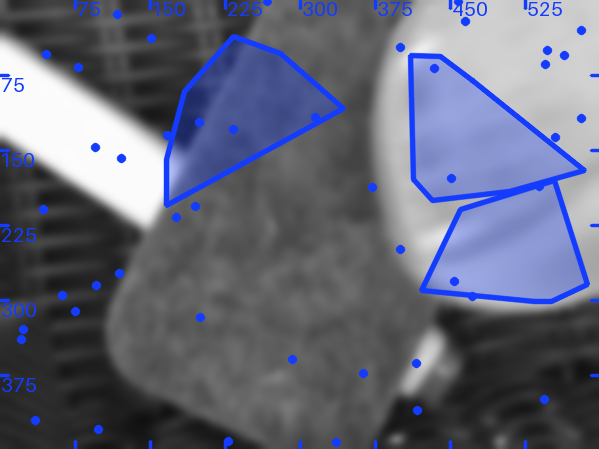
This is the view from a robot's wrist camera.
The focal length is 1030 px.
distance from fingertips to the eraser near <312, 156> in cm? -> about 5.9 centimetres
